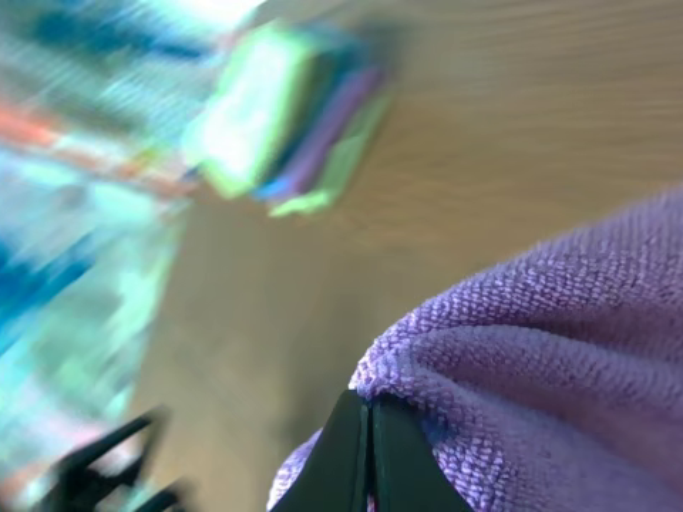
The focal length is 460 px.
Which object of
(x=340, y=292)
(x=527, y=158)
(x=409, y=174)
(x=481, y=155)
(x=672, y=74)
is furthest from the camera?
(x=340, y=292)

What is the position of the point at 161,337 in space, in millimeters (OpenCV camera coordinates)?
(-306, 140, 803)

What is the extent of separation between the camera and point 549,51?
30.4cm

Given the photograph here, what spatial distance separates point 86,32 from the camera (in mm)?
1012

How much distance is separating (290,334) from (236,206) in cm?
26.0

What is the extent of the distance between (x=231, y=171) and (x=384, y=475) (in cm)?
41.7

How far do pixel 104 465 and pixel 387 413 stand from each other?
37.7 centimetres

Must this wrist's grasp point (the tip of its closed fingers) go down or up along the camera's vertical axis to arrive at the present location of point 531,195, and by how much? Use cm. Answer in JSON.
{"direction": "up", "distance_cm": 7.4}

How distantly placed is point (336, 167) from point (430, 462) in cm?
41.2

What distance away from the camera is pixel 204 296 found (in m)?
0.693

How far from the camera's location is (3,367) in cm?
118.4

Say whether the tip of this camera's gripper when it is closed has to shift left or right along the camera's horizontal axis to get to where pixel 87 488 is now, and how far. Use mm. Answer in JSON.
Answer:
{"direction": "left", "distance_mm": 202}

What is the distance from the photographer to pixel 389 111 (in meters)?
0.431

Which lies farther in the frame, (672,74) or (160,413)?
(160,413)

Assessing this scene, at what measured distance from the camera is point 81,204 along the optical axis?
1181mm

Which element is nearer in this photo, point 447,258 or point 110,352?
point 447,258

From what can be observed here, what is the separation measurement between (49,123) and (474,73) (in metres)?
1.082

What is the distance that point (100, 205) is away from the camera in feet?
3.925

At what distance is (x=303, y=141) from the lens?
0.439 meters

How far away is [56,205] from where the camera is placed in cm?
116.2

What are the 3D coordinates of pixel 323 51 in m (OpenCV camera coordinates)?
(-0.015, -0.183, 0.412)

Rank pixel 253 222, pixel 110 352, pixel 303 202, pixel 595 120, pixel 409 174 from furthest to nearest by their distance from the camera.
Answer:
pixel 110 352, pixel 253 222, pixel 303 202, pixel 409 174, pixel 595 120

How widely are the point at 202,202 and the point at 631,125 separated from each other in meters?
0.663

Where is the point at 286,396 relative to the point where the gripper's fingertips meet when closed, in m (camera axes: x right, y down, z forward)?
(-0.059, 0.106, 0.370)

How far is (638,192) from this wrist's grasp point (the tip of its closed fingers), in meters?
0.224

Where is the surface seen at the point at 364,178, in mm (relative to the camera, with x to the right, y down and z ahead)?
(23, -74, 439)

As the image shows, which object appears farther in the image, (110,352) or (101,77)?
(110,352)
